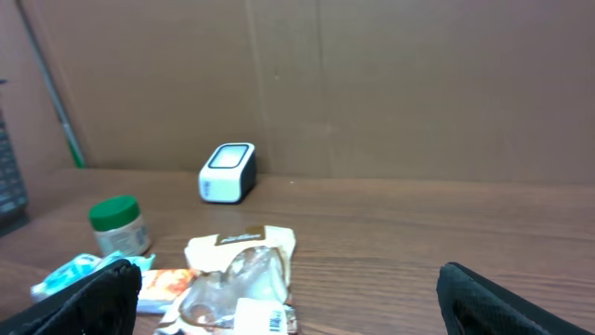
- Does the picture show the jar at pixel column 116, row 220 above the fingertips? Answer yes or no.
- yes
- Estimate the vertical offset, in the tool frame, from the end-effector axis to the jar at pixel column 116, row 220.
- down 6.9 inches
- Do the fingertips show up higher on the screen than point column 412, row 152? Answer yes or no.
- no
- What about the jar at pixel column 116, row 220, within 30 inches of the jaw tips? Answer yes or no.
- yes
